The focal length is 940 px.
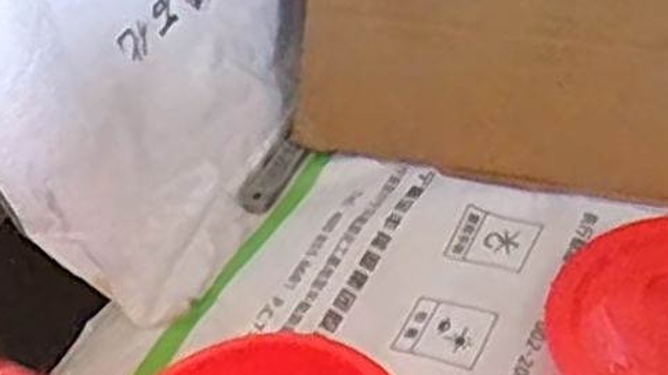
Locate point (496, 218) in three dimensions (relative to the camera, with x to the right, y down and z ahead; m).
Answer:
(0.159, 0.031, 0.913)

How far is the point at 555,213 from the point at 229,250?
321 mm

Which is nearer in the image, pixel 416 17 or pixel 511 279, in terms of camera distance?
pixel 511 279

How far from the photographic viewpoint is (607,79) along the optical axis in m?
0.911

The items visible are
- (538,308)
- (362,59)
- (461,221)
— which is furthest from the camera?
(362,59)

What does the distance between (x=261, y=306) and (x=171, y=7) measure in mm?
292

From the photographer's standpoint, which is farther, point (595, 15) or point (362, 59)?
point (362, 59)

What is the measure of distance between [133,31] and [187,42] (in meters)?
0.066

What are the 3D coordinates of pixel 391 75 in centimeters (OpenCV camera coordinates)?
(6.1, -12.0, 100.3)

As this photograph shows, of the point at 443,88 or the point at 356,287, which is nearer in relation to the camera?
the point at 356,287

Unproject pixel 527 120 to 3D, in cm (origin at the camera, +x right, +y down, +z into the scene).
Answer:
(20.1, -6.9, 96.1)

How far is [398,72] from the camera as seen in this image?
1.000 m

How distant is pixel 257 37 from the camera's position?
1014 millimetres

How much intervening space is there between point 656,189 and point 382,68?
0.315 metres

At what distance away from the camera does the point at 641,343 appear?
2.556 feet

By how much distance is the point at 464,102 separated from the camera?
0.980m

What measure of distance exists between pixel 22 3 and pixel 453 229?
1.391 feet

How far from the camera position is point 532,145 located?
3.177ft

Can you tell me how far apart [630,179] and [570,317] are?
19.4 cm

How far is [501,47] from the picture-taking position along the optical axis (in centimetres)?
94.4

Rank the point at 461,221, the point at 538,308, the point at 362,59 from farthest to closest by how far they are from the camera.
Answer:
1. the point at 362,59
2. the point at 461,221
3. the point at 538,308

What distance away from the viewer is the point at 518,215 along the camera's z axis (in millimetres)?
912

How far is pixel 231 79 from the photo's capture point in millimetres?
994
